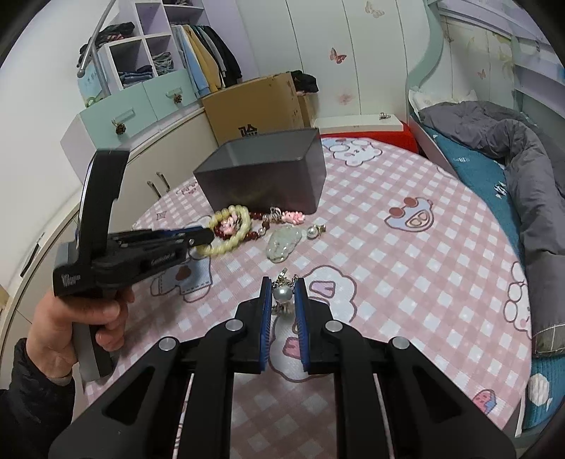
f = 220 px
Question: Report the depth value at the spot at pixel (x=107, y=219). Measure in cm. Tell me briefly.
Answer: Looks like 12.0 cm.

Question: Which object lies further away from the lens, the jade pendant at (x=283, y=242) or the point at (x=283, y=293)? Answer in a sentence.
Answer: The jade pendant is further away.

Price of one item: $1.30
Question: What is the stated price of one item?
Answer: $1.30

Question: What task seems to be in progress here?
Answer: Picking up small jewellery

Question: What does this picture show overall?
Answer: A black gripper reaches over a table with a checked cloth, where small jewellery pieces lie in front of a dark box in a bedroom.

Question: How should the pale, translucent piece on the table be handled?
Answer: Gently, with a light grip

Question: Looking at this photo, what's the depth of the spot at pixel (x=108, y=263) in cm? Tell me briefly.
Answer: Around 11.1 cm.

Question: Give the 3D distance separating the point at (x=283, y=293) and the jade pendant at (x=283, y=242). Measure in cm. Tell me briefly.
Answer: Somewhere around 9.2 cm.

